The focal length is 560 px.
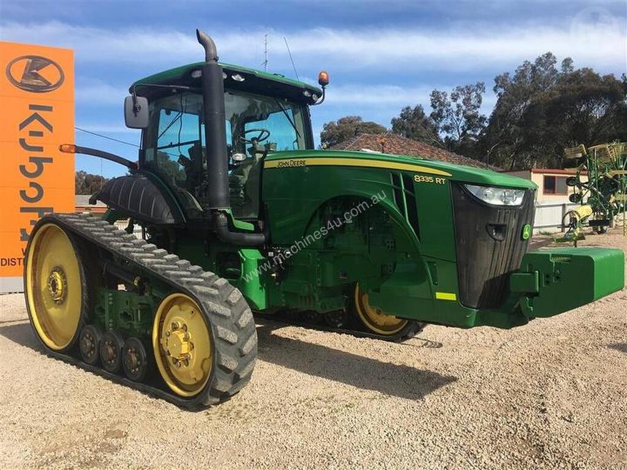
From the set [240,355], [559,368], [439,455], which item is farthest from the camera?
[559,368]

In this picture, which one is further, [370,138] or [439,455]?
[370,138]

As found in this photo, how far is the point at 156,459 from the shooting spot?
130 inches

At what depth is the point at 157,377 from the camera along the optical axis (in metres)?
4.53

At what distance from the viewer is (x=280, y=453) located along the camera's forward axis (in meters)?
3.34

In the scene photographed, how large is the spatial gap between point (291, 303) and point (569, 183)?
1696 centimetres

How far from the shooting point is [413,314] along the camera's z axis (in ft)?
14.0

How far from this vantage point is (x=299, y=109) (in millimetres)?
5848

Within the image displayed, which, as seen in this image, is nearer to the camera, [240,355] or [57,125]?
[240,355]

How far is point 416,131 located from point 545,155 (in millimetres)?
13546

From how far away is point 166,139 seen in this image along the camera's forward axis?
18.0 feet

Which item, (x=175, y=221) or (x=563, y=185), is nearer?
(x=175, y=221)

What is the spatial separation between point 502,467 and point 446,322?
1192 millimetres

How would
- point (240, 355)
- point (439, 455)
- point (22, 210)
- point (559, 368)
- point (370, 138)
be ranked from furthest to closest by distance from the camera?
point (370, 138), point (22, 210), point (559, 368), point (240, 355), point (439, 455)

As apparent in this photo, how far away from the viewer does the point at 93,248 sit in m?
5.32

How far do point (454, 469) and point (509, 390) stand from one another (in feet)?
4.66

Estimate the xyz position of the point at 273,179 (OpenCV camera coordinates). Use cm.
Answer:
(-36, -50, 496)

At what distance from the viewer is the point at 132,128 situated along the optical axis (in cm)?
467

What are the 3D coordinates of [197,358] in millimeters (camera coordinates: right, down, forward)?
(-866, 921, 4168)

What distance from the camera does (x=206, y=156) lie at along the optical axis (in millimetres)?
4840

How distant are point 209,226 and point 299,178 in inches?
37.6

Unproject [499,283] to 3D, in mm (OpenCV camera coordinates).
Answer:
(1366, 352, 4094)

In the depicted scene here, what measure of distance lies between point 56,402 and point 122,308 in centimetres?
94
